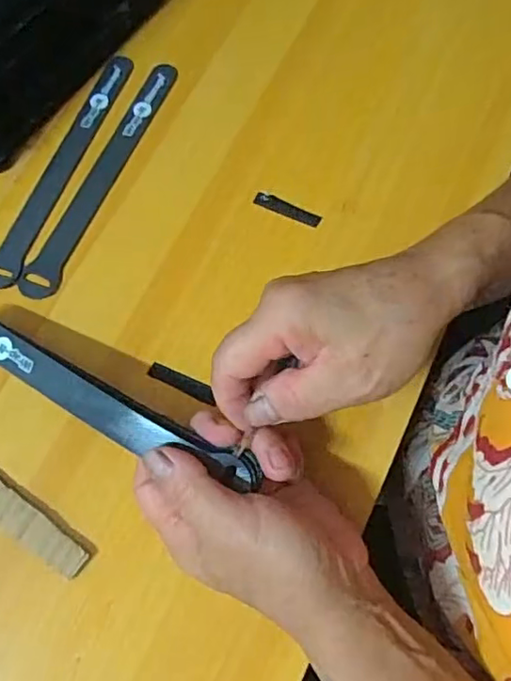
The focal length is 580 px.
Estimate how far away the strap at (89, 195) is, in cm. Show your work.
Edge pixels: (170, 64), (30, 297)
Physical size ≈ 18.3 cm
Size in the image = √((170 − 30)² + (297 − 64)²) = 272 px
Distance from the camera = focal length × physical size ÷ size in the image = 580 × 18.3 ÷ 272 = 39.0 cm
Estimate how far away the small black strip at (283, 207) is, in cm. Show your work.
Edge pixels: (255, 195), (320, 223)
Physical size ≈ 4.6 cm
Size in the image = √((320 − 255)² + (223 − 195)²) = 71 px
Distance from the camera = focal length × physical size ÷ size in the image = 580 × 4.6 ÷ 71 = 37.6 cm
